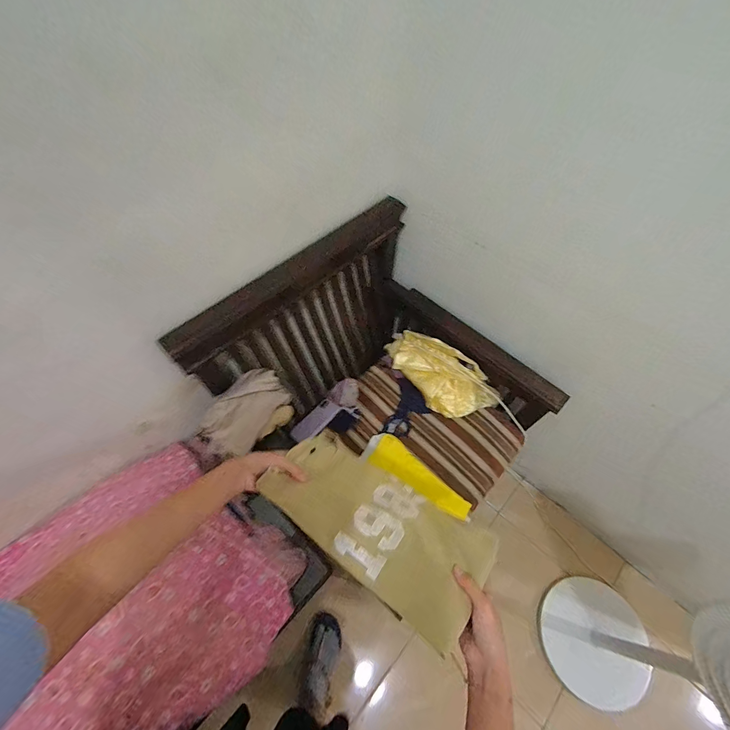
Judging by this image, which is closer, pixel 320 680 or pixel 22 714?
pixel 22 714

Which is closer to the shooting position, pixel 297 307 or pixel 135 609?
pixel 135 609

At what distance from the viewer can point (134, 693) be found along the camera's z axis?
0.55 meters

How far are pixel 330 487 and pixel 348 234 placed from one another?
58.4cm

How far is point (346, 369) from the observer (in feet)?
3.61

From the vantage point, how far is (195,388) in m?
0.84

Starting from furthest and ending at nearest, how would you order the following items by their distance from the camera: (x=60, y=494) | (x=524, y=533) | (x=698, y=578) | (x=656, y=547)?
(x=524, y=533) > (x=656, y=547) > (x=698, y=578) > (x=60, y=494)

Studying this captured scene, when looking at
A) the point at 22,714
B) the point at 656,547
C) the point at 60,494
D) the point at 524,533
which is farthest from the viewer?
the point at 524,533

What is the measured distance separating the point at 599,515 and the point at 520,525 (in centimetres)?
27.0

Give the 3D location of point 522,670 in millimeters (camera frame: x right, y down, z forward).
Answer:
(493, 953, 1079)

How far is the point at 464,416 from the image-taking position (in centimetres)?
101.7

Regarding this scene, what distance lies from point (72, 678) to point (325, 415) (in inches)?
26.45

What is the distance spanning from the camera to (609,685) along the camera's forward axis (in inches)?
38.98

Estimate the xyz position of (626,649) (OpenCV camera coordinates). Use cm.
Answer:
(74.3, 81.0, 98.3)

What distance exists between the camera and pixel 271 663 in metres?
1.02

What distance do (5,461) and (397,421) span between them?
845 millimetres

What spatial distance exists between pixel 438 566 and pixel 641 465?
736 mm

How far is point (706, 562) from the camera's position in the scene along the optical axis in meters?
0.82

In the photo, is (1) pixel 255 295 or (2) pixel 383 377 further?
(2) pixel 383 377

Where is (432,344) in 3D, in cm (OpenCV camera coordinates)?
(19.9, -5.9, 101.8)

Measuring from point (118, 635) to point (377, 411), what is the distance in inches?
31.22

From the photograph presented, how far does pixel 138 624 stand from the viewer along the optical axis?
584 mm

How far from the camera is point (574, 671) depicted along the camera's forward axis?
102.4 cm
